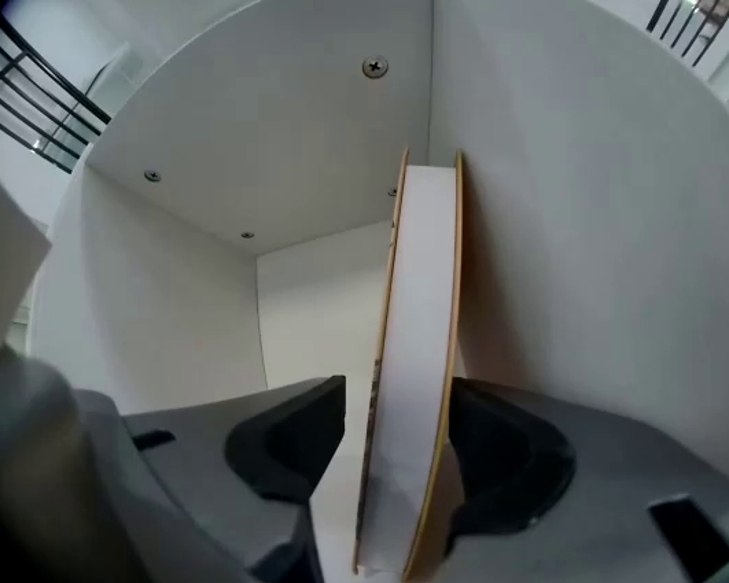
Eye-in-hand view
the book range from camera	84mm
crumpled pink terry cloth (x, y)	Crumpled pink terry cloth not found
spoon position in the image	Not in the image
